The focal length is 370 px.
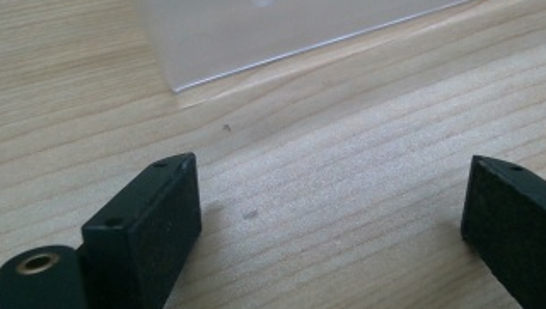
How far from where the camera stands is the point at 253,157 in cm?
11.5

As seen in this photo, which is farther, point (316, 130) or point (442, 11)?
point (442, 11)

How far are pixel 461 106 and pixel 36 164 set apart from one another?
0.452 ft

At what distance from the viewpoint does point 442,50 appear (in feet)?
0.43

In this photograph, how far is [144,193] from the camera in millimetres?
70

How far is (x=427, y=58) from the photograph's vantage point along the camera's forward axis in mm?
131

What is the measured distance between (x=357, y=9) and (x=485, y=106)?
0.06 metres

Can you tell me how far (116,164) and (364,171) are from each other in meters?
0.08

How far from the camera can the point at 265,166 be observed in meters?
0.11

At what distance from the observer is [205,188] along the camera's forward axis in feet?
0.36

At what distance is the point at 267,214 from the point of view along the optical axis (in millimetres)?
106

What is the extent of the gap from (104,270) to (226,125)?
0.07 m

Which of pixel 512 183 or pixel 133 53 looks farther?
pixel 133 53

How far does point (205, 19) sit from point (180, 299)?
78 mm

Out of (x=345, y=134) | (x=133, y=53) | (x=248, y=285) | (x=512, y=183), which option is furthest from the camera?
(x=133, y=53)

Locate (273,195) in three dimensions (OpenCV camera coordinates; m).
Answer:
(0.000, 0.012, 0.109)

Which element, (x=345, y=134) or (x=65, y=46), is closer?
(x=345, y=134)

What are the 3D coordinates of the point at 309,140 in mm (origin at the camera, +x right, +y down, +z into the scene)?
(12, -4, 117)

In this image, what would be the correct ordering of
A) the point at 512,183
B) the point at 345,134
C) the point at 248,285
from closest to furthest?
the point at 512,183, the point at 248,285, the point at 345,134

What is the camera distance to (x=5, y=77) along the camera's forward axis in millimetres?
136

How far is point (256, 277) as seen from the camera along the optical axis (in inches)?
3.84

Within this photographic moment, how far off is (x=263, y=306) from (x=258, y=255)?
0.043 feet

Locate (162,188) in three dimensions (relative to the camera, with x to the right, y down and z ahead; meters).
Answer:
(-0.021, 0.007, 0.073)
